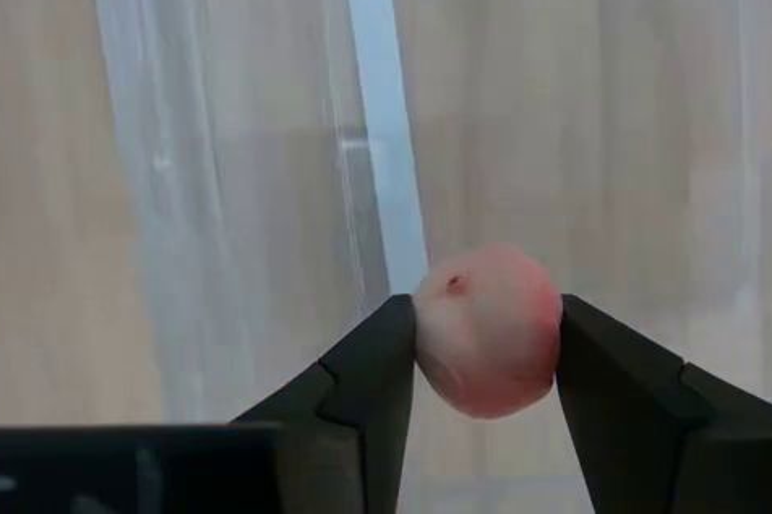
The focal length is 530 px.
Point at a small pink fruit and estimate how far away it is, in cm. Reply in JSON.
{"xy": [487, 328], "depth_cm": 9.9}
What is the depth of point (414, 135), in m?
0.160
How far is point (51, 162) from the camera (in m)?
0.157
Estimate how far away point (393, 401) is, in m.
0.077
